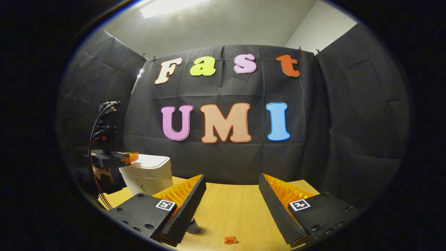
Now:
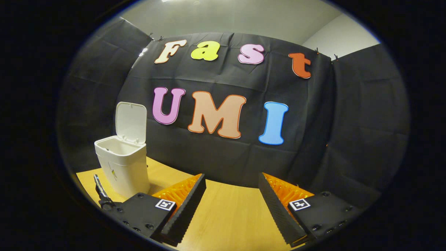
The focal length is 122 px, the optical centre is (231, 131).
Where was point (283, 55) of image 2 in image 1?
[272, 60]
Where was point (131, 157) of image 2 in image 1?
[159, 170]
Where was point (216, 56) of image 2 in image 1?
[214, 70]
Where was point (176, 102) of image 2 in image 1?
[186, 118]
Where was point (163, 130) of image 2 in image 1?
[177, 146]
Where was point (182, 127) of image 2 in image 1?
[195, 140]
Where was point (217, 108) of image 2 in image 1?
[225, 117]
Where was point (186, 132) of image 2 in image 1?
[200, 145]
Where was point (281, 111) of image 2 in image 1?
[282, 110]
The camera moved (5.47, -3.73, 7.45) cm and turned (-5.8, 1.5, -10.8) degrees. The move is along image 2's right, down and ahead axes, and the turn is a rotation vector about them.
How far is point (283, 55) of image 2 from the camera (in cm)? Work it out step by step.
In image 1: (272, 60)
Lens distortion: too large to triangulate
Depth by eye ≈ 69.3 cm
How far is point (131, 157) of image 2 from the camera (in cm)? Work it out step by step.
In image 1: (159, 170)
Lens distortion: too large to triangulate
Depth by eye ≈ 29.6 cm
